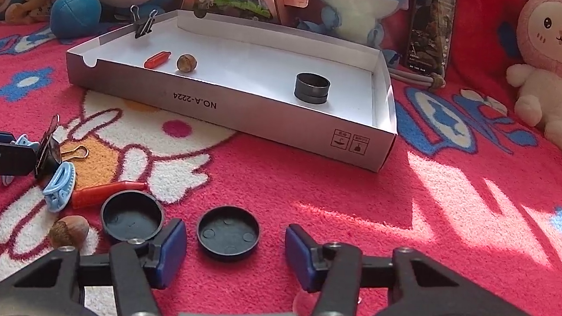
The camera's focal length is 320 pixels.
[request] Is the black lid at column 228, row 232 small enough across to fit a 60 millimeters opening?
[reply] Yes.
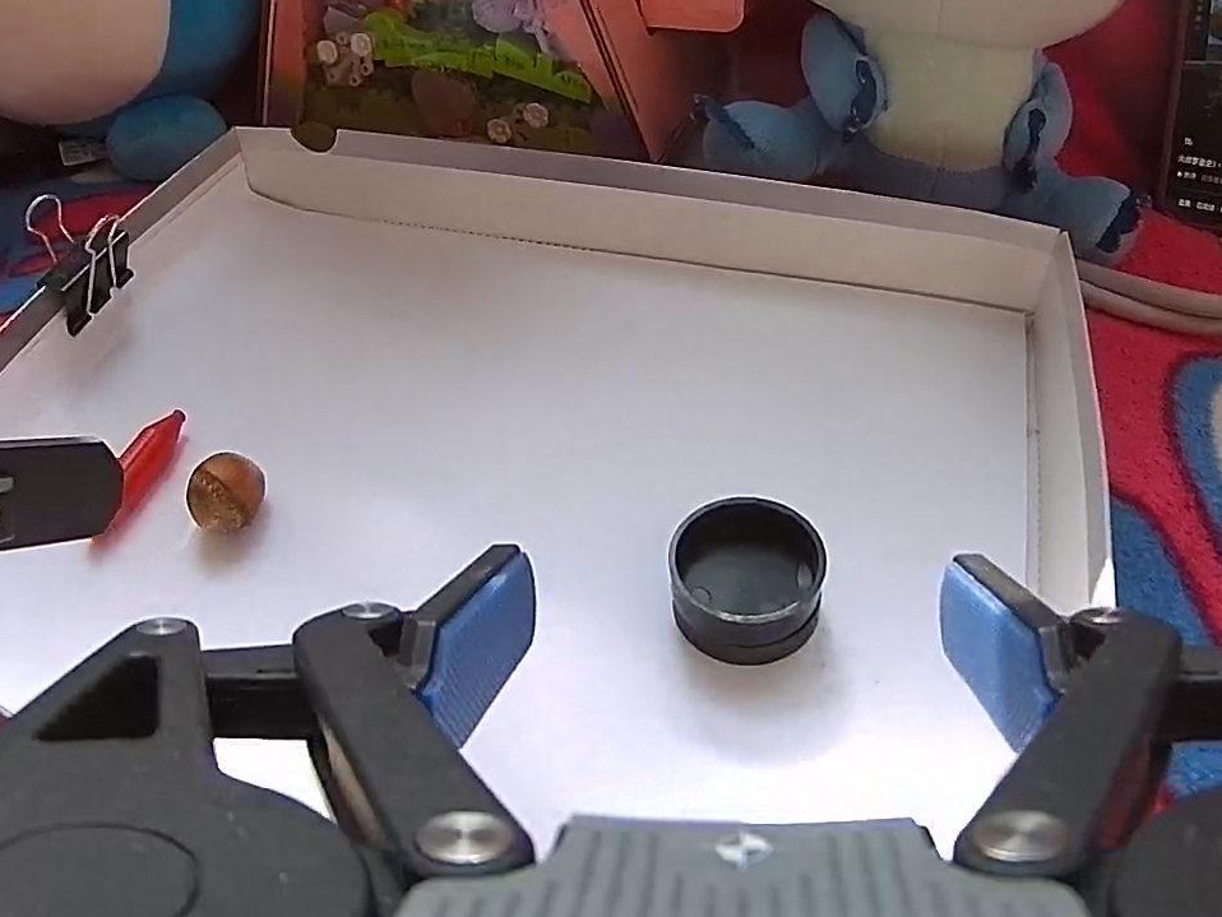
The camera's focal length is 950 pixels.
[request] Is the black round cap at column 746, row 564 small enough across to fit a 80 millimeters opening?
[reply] Yes.
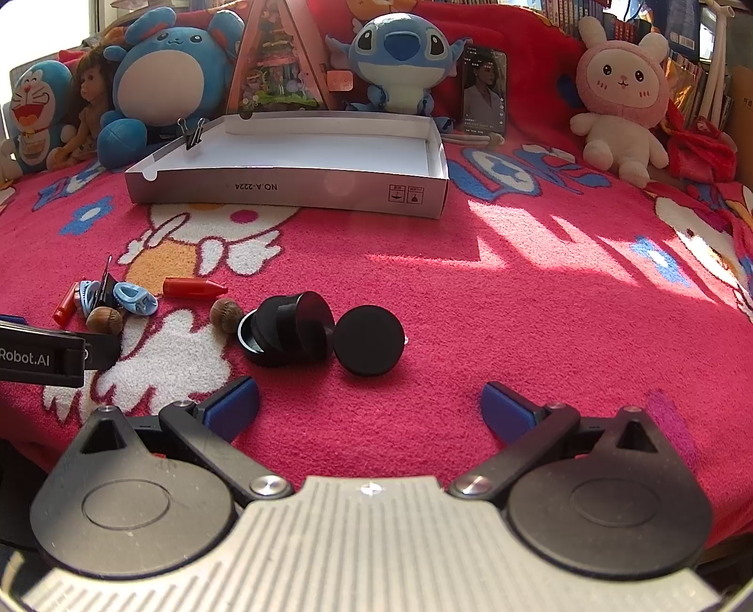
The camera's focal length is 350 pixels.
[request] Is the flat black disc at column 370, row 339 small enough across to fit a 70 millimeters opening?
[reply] Yes.
